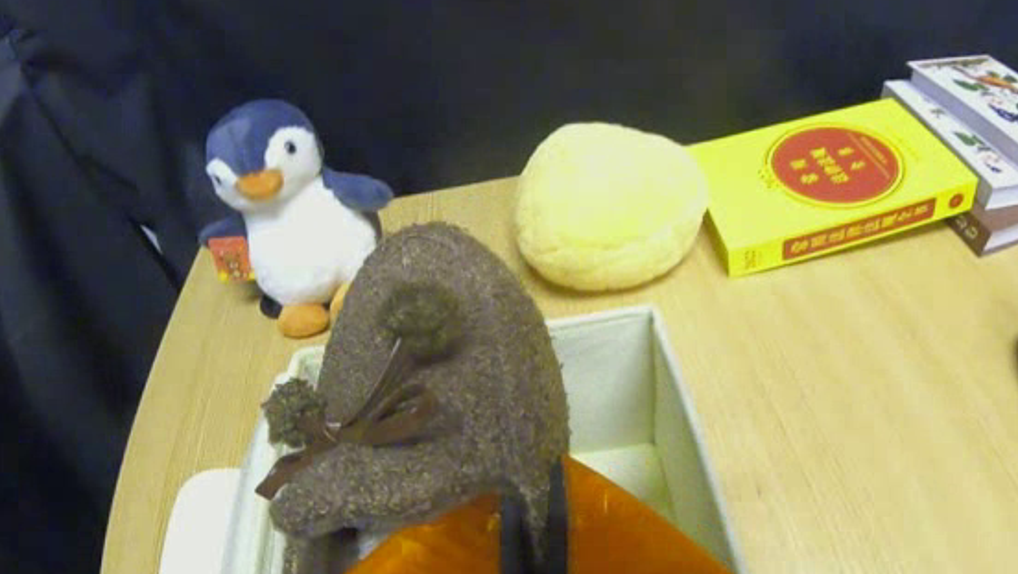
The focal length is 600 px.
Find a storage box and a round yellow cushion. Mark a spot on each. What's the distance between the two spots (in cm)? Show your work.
Storage box: pixel (631, 419), depth ~ 34.6 cm
Round yellow cushion: pixel (615, 189), depth ~ 46.0 cm
Offset in the image plane ~ 16.5 cm
Depth offset = 46.0 - 34.6 = 11.4 cm
Total distance = sqrt(offset in the image plane**2 + depth offset**2) = sqrt(16.5**2 + 11.4**2) = 20.1 cm
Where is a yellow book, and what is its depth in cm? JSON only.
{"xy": [827, 179], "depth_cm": 52.9}
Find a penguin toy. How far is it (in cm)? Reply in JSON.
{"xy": [303, 203], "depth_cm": 48.0}
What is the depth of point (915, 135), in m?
0.541
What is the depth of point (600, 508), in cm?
11.4
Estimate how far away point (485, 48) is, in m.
0.666
